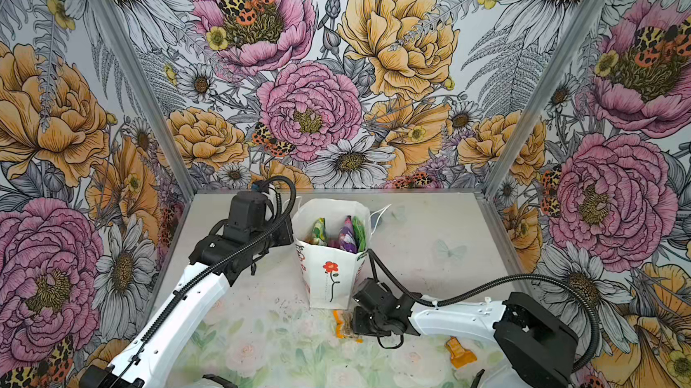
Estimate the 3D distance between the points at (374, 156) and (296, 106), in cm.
33.6
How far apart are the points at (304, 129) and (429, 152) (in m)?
0.461
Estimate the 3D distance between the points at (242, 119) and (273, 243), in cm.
55.4
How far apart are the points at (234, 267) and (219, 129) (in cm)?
69.3
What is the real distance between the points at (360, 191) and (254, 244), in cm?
83.6
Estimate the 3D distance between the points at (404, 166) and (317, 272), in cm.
60.4
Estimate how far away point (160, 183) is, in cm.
105.2
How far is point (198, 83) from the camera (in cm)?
93.0
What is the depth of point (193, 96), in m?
0.962
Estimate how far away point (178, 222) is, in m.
1.178
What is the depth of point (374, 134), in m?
1.076
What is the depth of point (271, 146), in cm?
110.7
